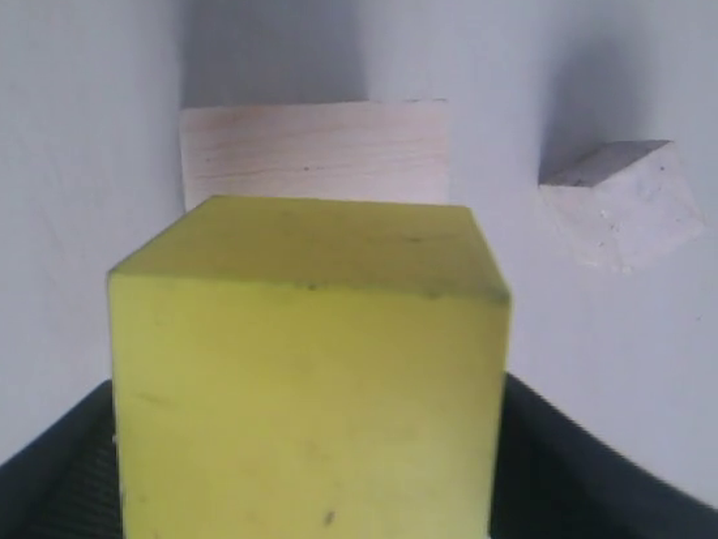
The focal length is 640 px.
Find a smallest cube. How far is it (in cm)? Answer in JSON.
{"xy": [623, 205], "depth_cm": 25.4}
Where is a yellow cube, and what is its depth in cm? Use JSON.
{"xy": [310, 347], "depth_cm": 9.5}
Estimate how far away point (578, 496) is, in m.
0.080
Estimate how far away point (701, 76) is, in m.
0.299
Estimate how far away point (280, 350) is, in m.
0.095
